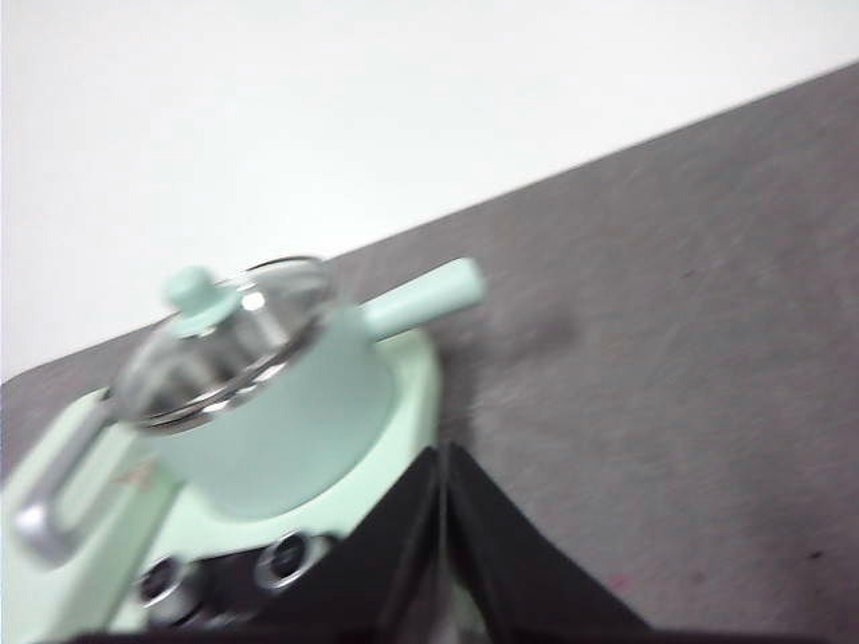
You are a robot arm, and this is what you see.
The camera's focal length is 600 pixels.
Input: Does the hand's line of travel pass the steamer near x=289, y=421 at a distance of 5 cm or less? True or false?
Output: False
